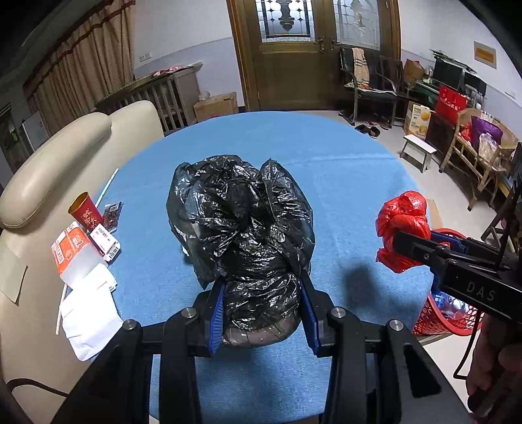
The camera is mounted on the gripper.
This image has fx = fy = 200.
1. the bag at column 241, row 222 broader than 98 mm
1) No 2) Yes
1
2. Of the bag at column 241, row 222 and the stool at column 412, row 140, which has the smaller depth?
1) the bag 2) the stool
1
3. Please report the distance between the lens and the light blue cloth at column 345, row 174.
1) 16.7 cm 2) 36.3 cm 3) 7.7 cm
2
